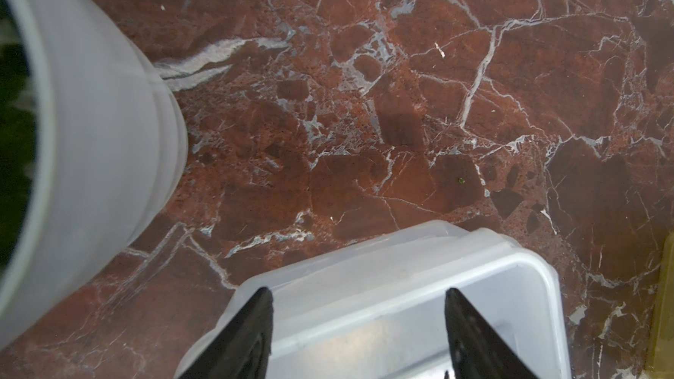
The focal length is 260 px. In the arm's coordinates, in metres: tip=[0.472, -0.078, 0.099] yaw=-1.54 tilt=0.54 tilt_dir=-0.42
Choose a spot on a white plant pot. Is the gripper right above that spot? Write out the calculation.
White plant pot: pixel (110, 124)
Spot straight below the gripper: (331, 237)
Offset right in the picture: about -0.070 m
Offset up in the picture: about 0.058 m
Picture right, in the arm's axes = (cos(yaw), sin(yaw)) = (cos(-1.54), sin(-1.54)) = (0.031, -1.000)
Picture up, in the arm's axes = (-sin(yaw), cos(yaw)) = (1.000, 0.031)
Move = offset right * picture right + offset up * picture up = -0.070 * (0.031, -1.000) + 0.058 * (1.000, 0.031) = (0.056, 0.072) m
Goal = tip + move = (0.472, -0.078) + (0.056, 0.072) = (0.528, -0.006) m
Distance to move = sqrt(0.056^2 + 0.072^2) = 0.091 m
Lined up (within 0.02 m)? 0.091 >= 0.02, so no
